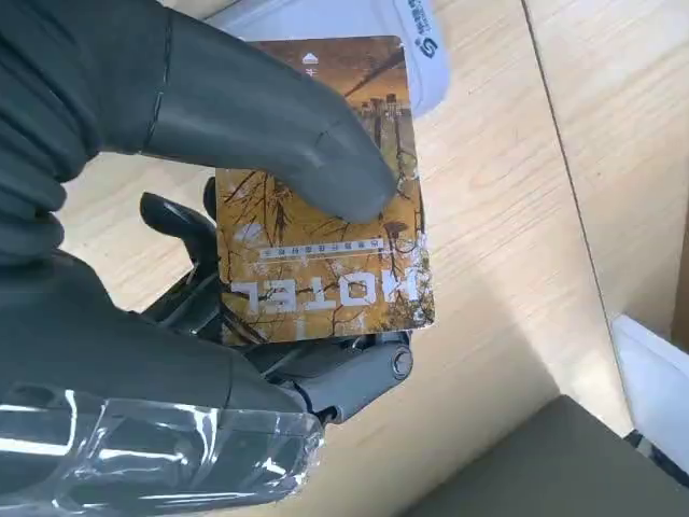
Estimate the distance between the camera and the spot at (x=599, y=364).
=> ~45.6 cm
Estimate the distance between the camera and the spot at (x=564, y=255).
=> ~36.5 cm
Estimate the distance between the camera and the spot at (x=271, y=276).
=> ~12.4 cm
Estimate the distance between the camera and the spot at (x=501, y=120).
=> ~29.2 cm
